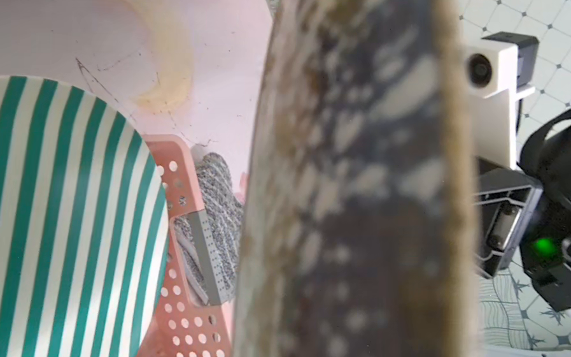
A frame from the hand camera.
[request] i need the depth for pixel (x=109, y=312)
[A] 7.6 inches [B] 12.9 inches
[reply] B
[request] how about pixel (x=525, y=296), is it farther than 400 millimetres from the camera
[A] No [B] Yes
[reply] B
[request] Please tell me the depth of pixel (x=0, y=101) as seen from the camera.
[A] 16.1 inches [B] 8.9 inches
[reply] B
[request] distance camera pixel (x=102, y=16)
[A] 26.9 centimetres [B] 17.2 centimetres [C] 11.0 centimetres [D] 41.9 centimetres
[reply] D
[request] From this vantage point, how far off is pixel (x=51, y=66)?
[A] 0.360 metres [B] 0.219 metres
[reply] A
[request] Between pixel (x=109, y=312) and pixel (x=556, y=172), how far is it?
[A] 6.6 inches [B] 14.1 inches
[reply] B
